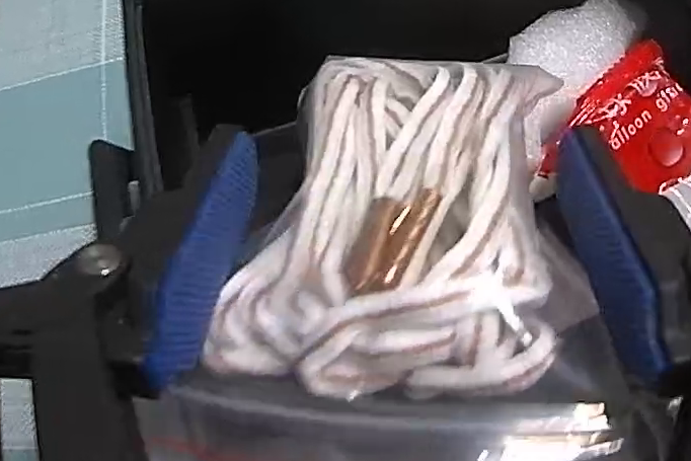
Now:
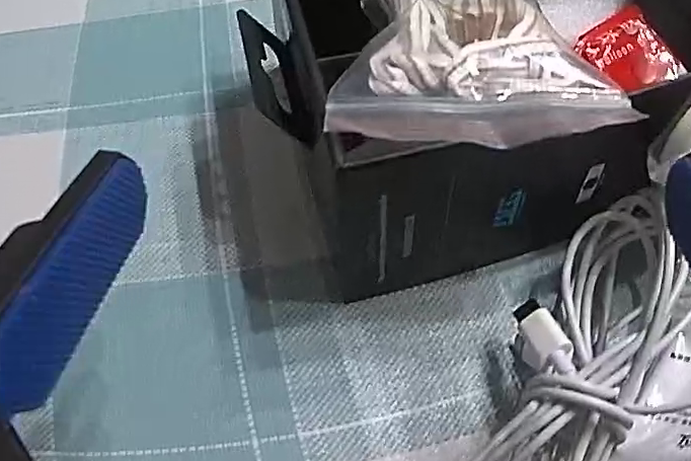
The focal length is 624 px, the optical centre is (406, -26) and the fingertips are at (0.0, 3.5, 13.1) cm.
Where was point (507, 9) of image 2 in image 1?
[471, 165]
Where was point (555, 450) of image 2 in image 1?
out of view
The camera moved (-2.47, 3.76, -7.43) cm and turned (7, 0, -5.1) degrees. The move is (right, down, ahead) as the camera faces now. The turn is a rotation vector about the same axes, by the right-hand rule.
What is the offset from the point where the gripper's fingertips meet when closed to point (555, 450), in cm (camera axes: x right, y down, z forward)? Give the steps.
Same point in image 1: out of view, so can't triangulate
Depth by eye ≈ 12.2 cm
Right of the camera ≈ 3.8 cm
Down from the camera ≈ 12.2 cm
Offset = (right, down, depth) - fingertips = (3.8, 12.2, 12.2) - (0.0, 3.5, 13.1) = (3.8, 8.7, -0.9) cm
Would the fingertips close on that exact spot? no
